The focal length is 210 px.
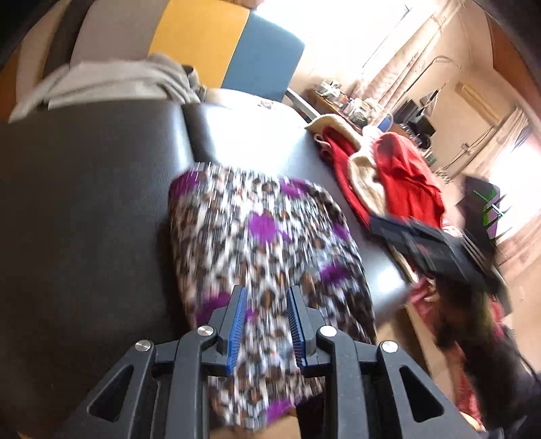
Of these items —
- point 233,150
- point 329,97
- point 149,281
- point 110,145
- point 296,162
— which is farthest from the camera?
point 329,97

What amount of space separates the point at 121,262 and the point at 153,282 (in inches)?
1.46

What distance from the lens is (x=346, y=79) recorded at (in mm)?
1294

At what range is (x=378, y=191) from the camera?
43.0 centimetres

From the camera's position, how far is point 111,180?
0.193m

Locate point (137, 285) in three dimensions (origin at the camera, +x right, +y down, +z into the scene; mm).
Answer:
(-116, 47, 155)

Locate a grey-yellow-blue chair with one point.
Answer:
(216, 47)

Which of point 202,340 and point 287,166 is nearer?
point 202,340

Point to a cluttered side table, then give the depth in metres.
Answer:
(342, 101), 1.239 metres

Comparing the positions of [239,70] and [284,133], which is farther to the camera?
[239,70]

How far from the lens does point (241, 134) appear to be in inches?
14.52

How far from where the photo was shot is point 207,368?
6.2 cm

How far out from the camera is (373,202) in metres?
0.422

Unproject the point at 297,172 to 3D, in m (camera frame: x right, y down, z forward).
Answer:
(0.055, -0.113, 0.375)

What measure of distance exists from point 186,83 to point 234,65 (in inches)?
12.55

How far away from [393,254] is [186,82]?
33.49 inches

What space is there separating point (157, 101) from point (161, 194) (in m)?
0.272

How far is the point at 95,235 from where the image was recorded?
0.155m

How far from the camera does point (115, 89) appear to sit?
1.224 ft
